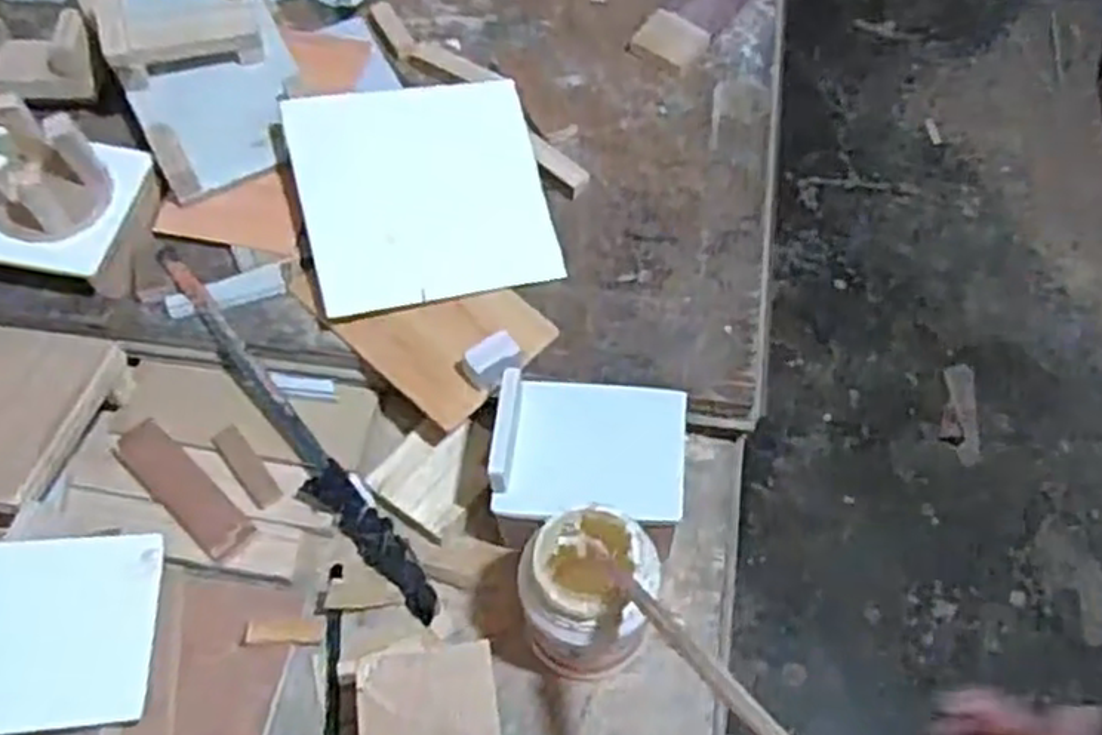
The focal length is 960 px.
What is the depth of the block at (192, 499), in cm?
62.5
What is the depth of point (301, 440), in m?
0.619
